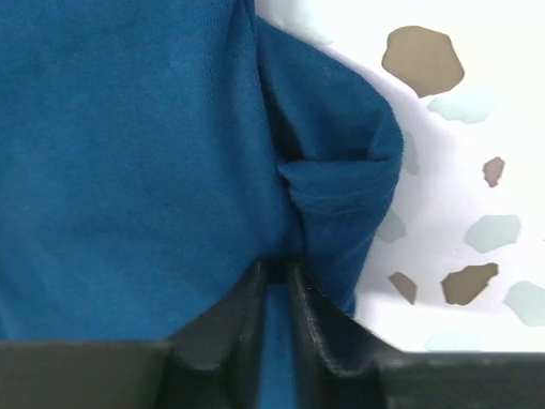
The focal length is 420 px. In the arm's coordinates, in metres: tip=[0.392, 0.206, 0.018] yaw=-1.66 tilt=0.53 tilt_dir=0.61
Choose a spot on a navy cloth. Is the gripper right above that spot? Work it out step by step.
Navy cloth: at (144, 138)
Going straight down, the gripper lands at: (275, 271)
Offset right in the picture ≈ -0.039 m
Offset up in the picture ≈ 0.047 m
Picture right, in the arm's axes = (cos(yaw), sin(yaw)) = (cos(-1.66), sin(-1.66)) = (-0.089, -0.996)
Picture up, in the arm's axes = (-sin(yaw), cos(yaw)) = (0.996, -0.089)
Move = offset right × picture right + offset up × picture up = -0.039 × (-0.089, -0.996) + 0.047 × (0.996, -0.089) = (0.050, 0.035) m
Goal = tip + move = (0.392, 0.206) + (0.050, 0.035) = (0.442, 0.241) m
Length of the move = √(0.050² + 0.035²) = 0.061 m
Lined up (within 0.02 m)? 0.061 ≥ 0.02, so no
